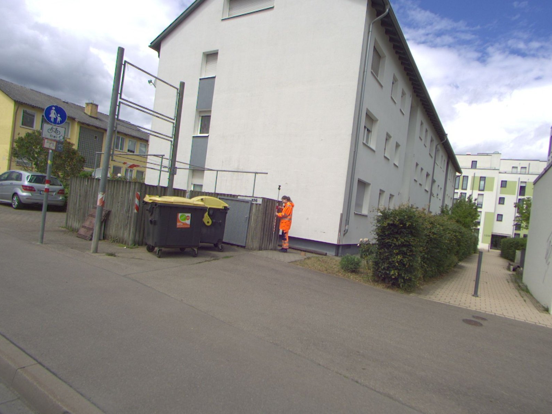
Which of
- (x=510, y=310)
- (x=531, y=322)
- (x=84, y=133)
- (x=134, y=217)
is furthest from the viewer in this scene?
(x=84, y=133)

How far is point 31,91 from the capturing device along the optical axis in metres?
38.6

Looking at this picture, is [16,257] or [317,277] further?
[317,277]

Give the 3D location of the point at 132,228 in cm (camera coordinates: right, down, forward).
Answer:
(-362, 53, 879)

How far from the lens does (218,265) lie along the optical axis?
7.85 m

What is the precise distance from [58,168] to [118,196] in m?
12.1

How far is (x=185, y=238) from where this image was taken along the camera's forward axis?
798 centimetres

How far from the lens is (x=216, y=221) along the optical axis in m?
9.32

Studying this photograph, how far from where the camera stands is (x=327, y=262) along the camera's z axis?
1001 centimetres

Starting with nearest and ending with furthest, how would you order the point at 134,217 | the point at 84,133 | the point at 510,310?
the point at 510,310
the point at 134,217
the point at 84,133

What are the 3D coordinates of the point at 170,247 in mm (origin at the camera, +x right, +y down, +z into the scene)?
(-2388, 883, 7802)

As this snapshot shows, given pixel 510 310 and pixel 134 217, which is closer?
pixel 510 310

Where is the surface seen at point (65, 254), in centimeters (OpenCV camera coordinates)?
(-431, 94, 716)

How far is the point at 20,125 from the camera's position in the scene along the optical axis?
105 ft

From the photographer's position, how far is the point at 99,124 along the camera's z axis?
39261 millimetres

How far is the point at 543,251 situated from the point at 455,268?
605 centimetres

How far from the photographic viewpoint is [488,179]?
56.3 m

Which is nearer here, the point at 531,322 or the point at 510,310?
the point at 531,322

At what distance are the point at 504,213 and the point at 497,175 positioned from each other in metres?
6.74

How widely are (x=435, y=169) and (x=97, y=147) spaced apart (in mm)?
33735

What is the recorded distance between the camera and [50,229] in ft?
33.6

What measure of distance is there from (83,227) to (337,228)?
26.3 feet

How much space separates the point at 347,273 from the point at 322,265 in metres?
0.95
